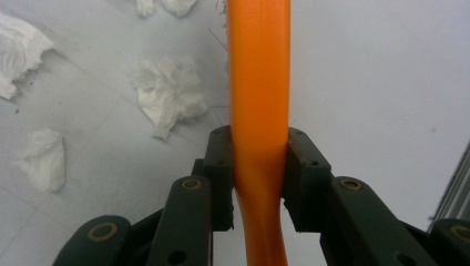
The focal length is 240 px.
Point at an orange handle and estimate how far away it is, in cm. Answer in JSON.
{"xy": [258, 111], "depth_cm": 8.5}
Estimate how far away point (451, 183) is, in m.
0.193
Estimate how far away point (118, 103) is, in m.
0.170
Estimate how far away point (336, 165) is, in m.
0.184
